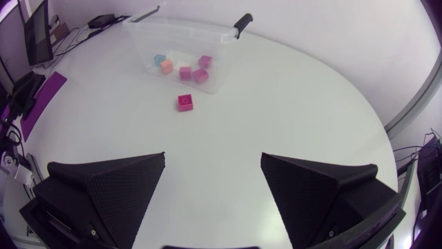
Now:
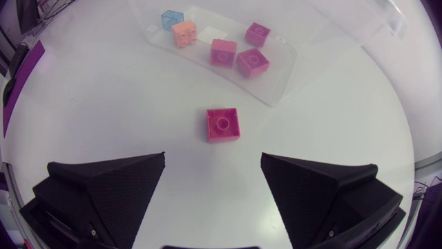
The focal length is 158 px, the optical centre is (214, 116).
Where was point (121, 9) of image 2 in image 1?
[126, 53]
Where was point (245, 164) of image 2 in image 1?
[199, 119]
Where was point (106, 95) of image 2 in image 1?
[127, 99]
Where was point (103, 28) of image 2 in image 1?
[117, 66]
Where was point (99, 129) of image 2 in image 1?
[124, 115]
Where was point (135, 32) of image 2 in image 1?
[139, 68]
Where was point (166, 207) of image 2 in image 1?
[160, 142]
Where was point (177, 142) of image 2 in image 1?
[166, 113]
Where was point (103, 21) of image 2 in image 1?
[115, 61]
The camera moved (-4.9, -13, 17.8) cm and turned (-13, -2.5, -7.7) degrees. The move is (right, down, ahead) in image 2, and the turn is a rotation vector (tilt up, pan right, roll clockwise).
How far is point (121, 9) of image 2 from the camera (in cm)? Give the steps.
Match in image 1: (126, 53)
Lens distortion: too large to triangulate
Depth by eye ≈ 26.8 cm
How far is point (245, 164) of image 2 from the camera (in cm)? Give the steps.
Match in image 1: (199, 119)
Lens distortion: small
With the camera's turn undone = (199, 119) rotated by (13, 2.5, 7.7) degrees = (208, 81)
Shift in y = 81 - 164 = -83 px
Pixels from centre = 81 - 116 = -35 px
Depth = (focal length × move down - pixels from centre × move ahead) / shift = (158 × (-13) - (-35) × 17.8) / (-83) = (-2054 - (-623)) / (-83) = -1431 / (-83) = 17.2 cm
